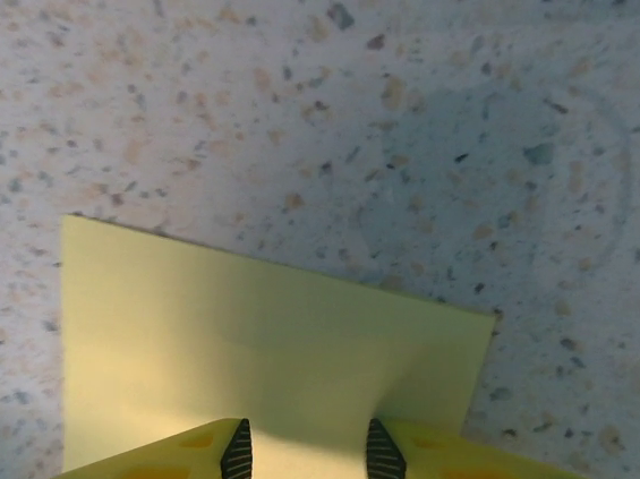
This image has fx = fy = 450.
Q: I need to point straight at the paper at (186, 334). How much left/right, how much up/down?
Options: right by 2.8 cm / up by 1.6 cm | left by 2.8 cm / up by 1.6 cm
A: left by 2.8 cm / up by 1.6 cm
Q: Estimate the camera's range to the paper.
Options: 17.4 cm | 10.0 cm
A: 10.0 cm
